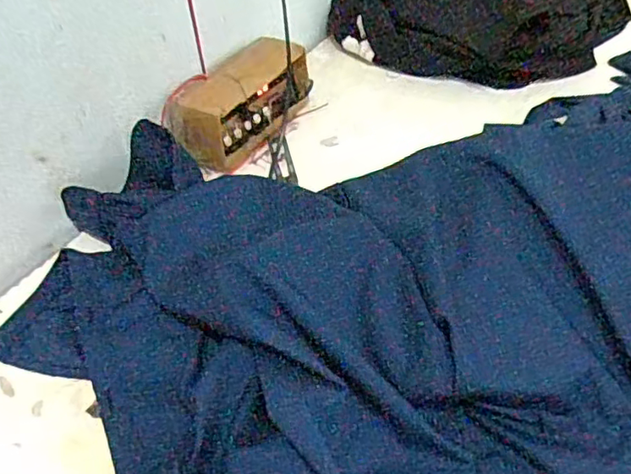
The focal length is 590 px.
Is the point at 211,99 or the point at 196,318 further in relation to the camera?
the point at 211,99

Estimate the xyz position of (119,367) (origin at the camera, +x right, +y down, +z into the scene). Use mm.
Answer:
(-154, 103, 461)

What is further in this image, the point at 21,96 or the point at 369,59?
the point at 369,59

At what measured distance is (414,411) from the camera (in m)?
0.409

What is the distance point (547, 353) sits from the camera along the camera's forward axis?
42.2cm

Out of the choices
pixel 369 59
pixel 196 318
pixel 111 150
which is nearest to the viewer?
pixel 196 318

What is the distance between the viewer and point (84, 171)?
0.587 m

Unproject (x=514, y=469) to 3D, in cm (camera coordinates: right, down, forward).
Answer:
(13.2, 15.3, 38.8)

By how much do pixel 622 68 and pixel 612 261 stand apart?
43.0cm

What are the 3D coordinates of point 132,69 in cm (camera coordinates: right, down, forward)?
(-18.7, -17.1, 60.0)

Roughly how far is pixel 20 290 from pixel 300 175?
30.4 centimetres

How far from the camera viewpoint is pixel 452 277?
0.467m

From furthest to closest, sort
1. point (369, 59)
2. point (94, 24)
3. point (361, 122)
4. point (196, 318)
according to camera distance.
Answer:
point (369, 59)
point (361, 122)
point (94, 24)
point (196, 318)

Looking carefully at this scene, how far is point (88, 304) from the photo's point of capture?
1.667 ft

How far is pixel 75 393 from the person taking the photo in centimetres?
46.3

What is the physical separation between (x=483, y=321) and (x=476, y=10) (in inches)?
21.24

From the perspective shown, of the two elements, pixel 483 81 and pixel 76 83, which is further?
pixel 483 81

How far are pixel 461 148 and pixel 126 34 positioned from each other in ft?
1.142

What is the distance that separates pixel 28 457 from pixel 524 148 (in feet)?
1.599

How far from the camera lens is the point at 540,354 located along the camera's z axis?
42.2 centimetres

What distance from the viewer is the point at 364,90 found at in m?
0.764

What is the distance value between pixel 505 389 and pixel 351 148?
0.354 m

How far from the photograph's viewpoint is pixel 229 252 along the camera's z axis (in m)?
0.510
